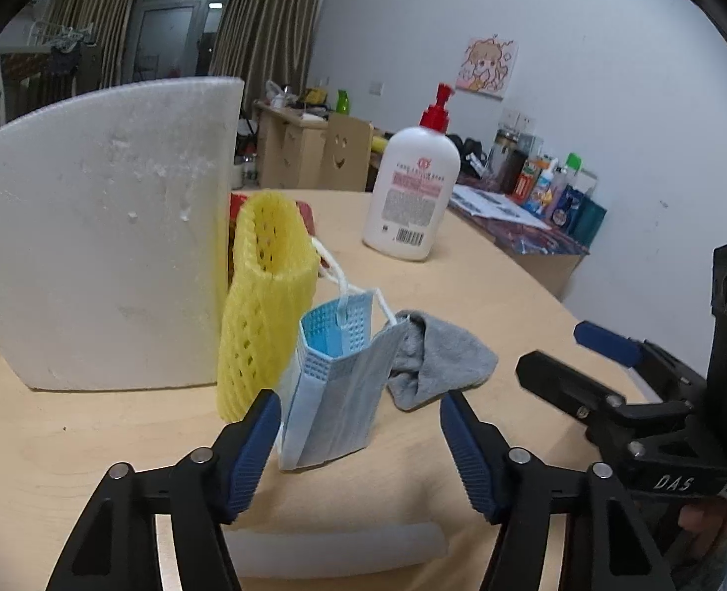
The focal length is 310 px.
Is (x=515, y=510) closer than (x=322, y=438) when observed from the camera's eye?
Yes

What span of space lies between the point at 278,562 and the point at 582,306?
108.6cm

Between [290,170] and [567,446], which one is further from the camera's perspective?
[290,170]

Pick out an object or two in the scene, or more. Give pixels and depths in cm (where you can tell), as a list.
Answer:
- folded blue face mask (333, 382): 9.6 cm
- yellow foam net sleeve (263, 302)
- white foam tube (333, 551): 10.1 cm
- grey cloth (437, 357): 18.0 cm
- round wooden table (35, 441)
- white foam block (95, 238)

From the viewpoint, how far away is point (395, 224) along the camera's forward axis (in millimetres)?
313

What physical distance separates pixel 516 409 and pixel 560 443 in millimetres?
50

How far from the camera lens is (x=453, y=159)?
0.896 ft

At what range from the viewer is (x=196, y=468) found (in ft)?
0.204

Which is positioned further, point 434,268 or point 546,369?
point 434,268

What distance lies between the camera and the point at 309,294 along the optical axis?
3.91 inches

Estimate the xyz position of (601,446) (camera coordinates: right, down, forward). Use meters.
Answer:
(0.081, 0.049, 0.069)

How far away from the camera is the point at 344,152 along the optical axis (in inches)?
34.90

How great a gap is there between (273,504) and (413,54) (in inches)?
76.61

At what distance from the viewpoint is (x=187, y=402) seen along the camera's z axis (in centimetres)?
14.8

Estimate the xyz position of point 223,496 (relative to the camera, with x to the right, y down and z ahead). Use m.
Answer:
(-0.035, 0.050, 0.058)

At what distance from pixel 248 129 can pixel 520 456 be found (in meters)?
2.993

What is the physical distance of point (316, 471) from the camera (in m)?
0.138

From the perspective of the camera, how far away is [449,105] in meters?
1.214
